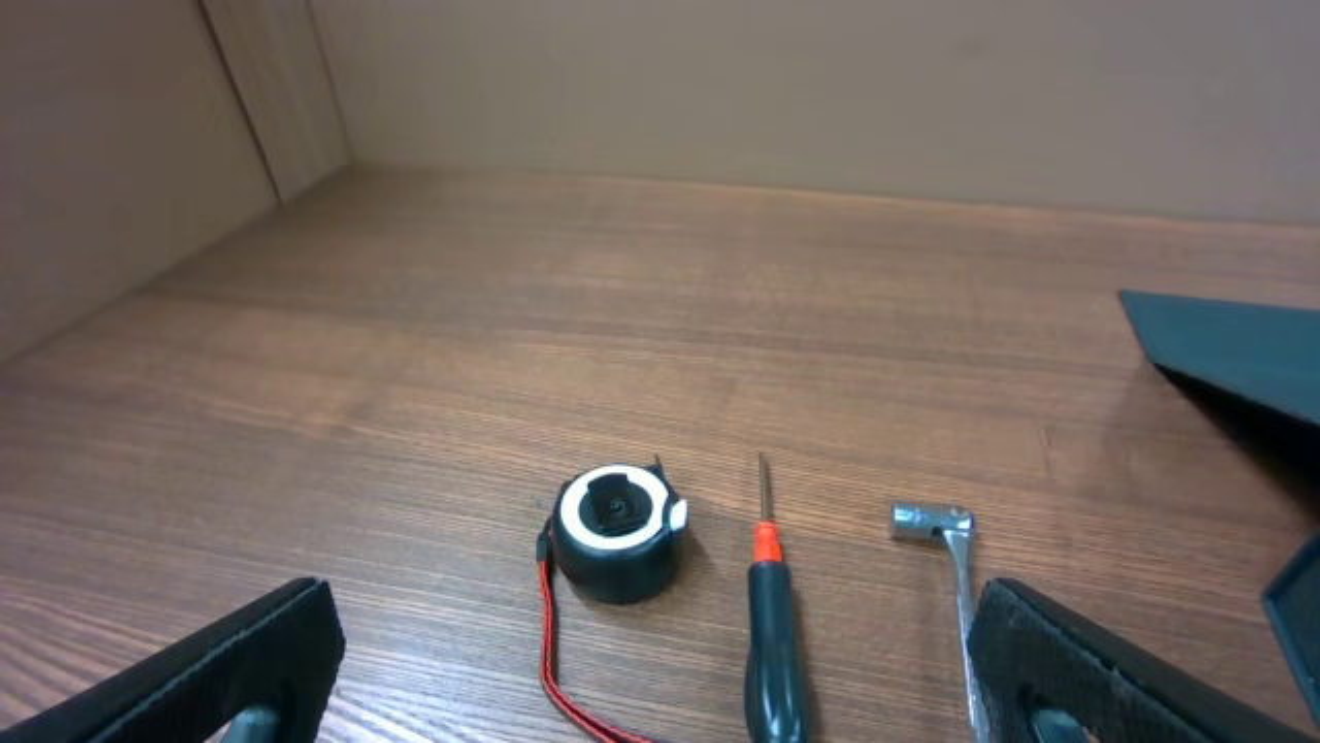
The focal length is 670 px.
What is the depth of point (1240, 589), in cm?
26.9
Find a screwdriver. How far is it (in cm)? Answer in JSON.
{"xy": [776, 708], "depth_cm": 21.8}
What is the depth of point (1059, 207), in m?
0.551
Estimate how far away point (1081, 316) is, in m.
0.426
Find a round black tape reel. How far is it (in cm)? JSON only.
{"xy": [621, 512], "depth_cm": 27.3}
